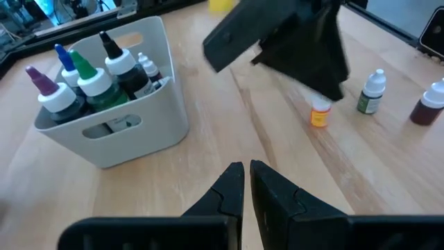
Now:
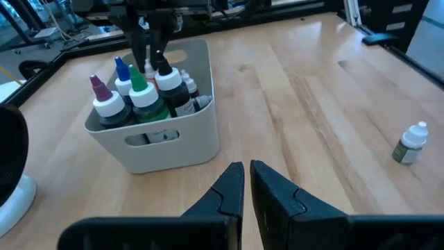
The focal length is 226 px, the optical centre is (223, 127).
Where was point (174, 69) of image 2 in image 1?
[125, 50]
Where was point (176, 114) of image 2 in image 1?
[136, 98]
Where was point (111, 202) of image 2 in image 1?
[83, 201]
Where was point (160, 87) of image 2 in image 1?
[112, 72]
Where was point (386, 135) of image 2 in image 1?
[350, 90]
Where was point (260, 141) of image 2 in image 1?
[229, 114]
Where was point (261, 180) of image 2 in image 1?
on the gripper
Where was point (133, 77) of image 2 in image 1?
[78, 63]
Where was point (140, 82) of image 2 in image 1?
[87, 68]
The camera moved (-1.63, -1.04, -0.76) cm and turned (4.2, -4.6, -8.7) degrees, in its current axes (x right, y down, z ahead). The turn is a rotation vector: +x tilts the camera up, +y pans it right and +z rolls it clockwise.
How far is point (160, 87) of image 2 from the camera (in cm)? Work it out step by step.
Same point in image 1: (112, 72)
Lens distortion: small
Corrected for the turn = (112, 72) rotated by (-4.2, 4.6, 8.7) degrees = (143, 77)
Shift in x = 143 - 160 = -17 px
Pixels from centre = 143 - 223 = -80 px
Depth = (focal length × move right - pixels from centre × move ahead) / shift = (226 × (-1.63) - (-80) × (-0.76)) / (-17) = (-368.38 - 60.8) / (-17) = -429.18 / (-17) = 25.2 cm
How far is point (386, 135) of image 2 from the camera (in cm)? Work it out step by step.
Same point in image 1: (350, 90)
Lens distortion: small
Corrected for the turn = (350, 90) rotated by (-4.2, 4.6, 8.7) degrees = (377, 127)
Shift in x = 377 - 386 = -9 px, too small to triangulate
Depth by eye ≈ 26.5 cm
